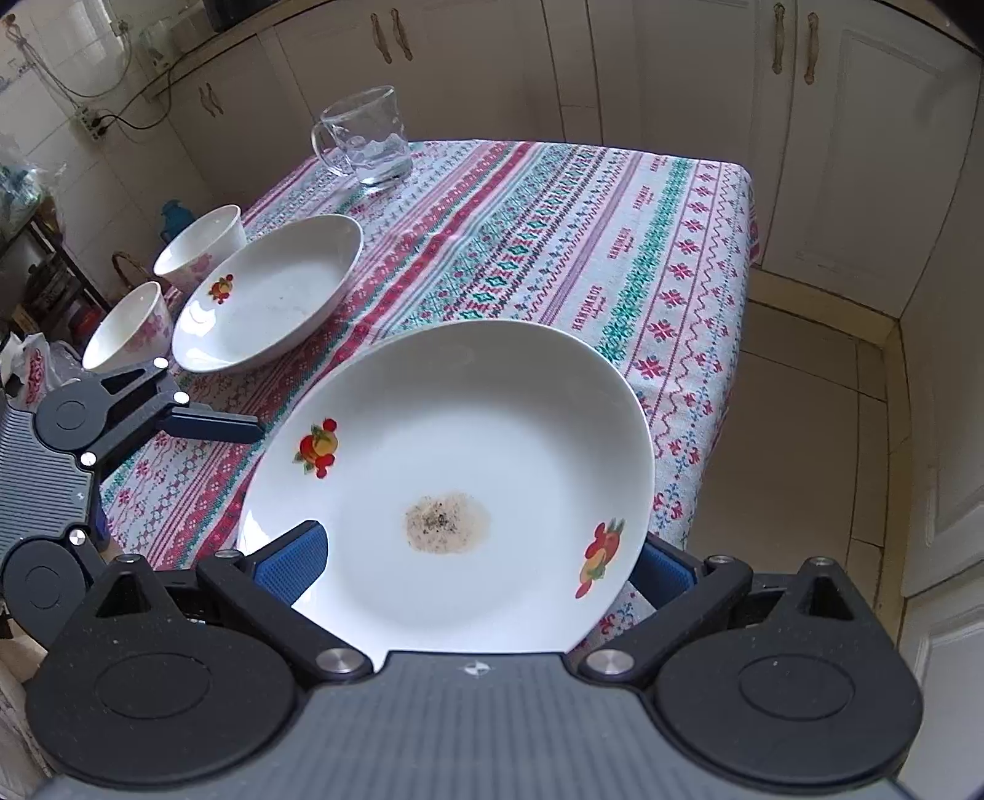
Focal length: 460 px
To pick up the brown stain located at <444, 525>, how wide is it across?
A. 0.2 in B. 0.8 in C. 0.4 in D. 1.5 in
D. 1.5 in

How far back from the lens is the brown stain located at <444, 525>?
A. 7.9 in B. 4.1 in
A. 7.9 in

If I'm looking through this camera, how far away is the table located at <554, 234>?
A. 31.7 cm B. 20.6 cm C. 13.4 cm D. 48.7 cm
A. 31.7 cm

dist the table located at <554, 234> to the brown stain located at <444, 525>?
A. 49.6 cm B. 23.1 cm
B. 23.1 cm

